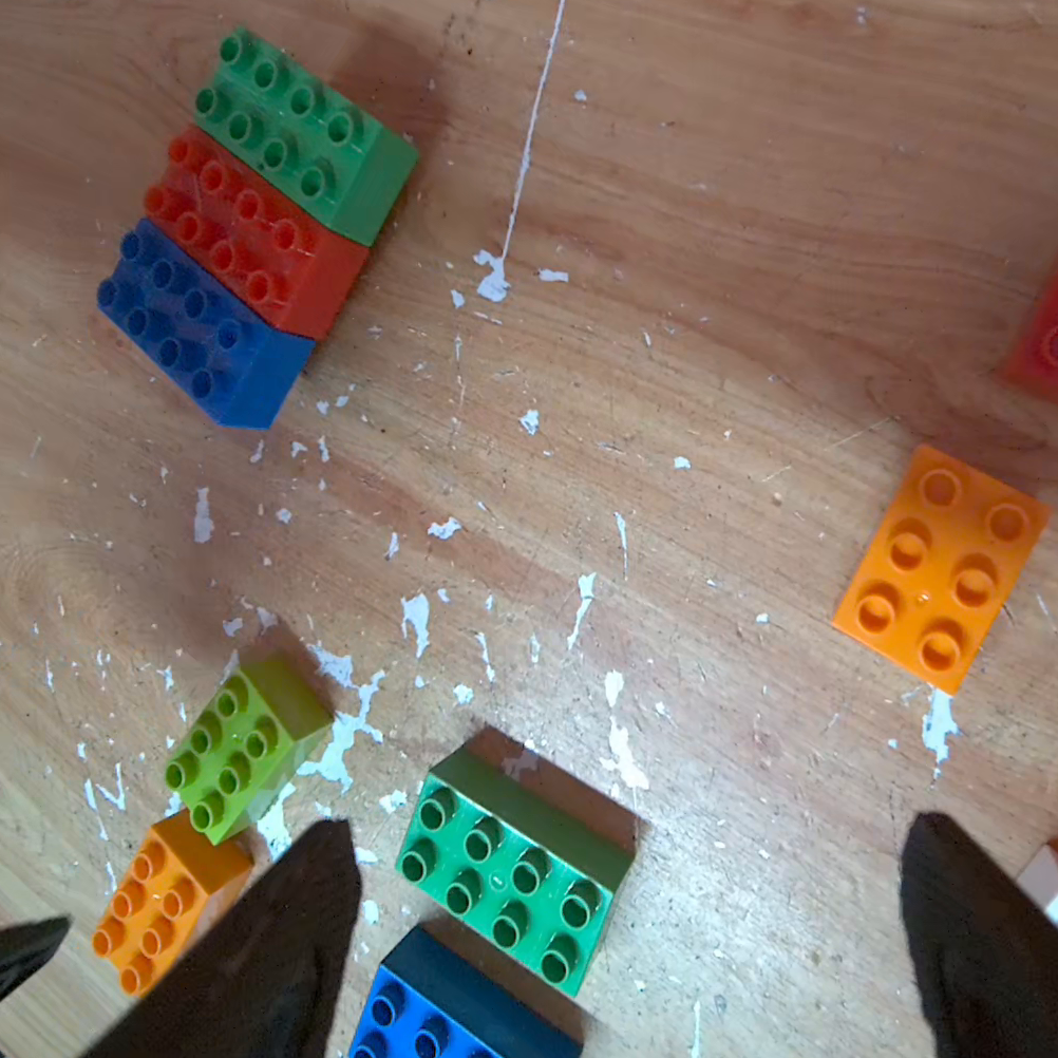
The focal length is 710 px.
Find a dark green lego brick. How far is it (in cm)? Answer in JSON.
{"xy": [290, 127], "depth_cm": 20.9}
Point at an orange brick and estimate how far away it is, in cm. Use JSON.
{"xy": [960, 527], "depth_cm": 17.0}
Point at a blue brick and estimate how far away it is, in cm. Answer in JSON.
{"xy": [227, 359], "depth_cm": 21.2}
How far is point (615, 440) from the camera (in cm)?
21.7
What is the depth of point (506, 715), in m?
0.23
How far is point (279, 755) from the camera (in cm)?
22.9
